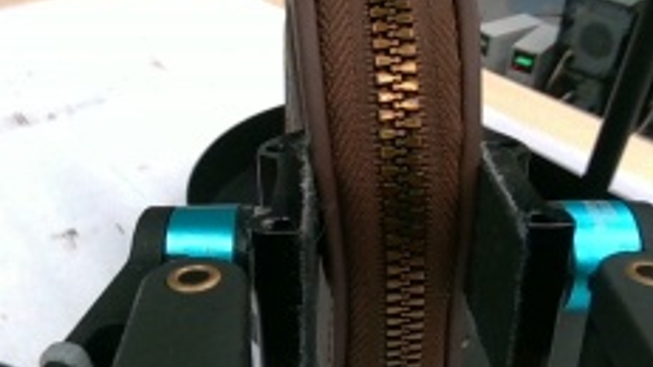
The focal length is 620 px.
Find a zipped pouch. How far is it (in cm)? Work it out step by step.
Pixel: (383, 162)
Opposite edges: (313, 168), (480, 162)
Size in pixels = sqrt((480 - 313)**2 + (168 - 162)**2) = 167 px
Real size ~ 2.7 cm
Distance from the camera = focal length * real size / size in pixels = 620 * 2.7 / 167 = 10.0 cm
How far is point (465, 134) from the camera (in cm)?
9.8
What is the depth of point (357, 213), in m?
0.10
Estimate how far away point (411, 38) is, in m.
0.09
